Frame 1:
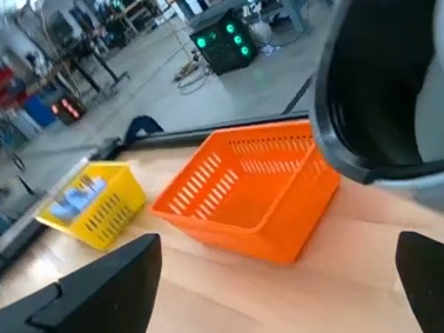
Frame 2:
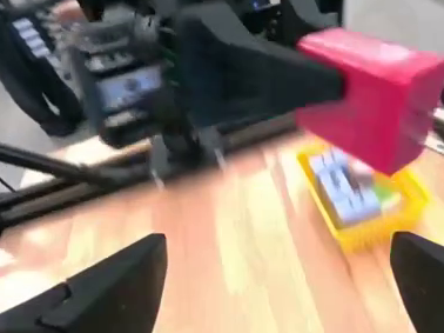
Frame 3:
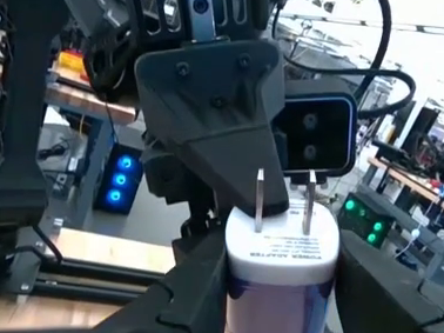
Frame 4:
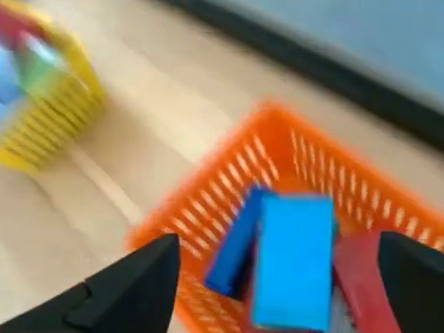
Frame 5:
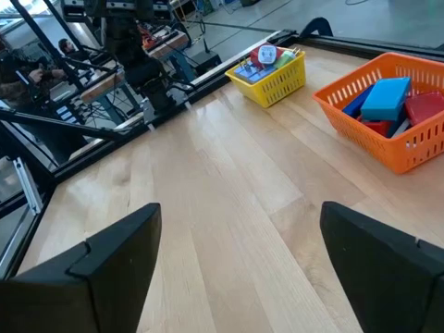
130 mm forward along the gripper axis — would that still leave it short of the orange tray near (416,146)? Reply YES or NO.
YES
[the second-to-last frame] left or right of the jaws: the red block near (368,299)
Right
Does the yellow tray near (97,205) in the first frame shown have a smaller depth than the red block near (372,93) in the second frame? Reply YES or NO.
NO
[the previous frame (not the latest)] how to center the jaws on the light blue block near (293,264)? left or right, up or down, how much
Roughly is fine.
10 mm right, then 35 mm down
